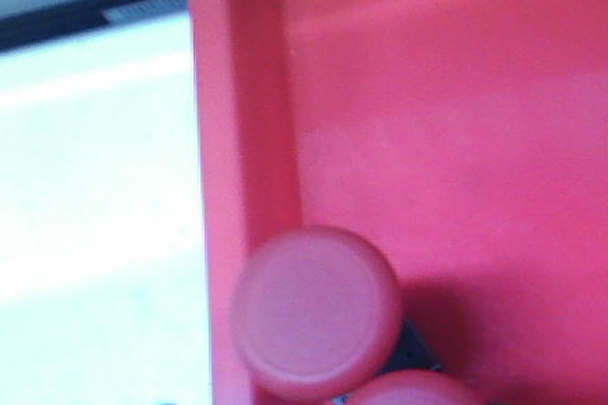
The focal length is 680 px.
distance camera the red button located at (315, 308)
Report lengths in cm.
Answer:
14.1 centimetres
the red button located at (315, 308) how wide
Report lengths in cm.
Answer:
3.6 centimetres
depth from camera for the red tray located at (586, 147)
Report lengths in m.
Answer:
0.223 metres
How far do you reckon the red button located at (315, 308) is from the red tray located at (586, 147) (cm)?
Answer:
12.4 centimetres
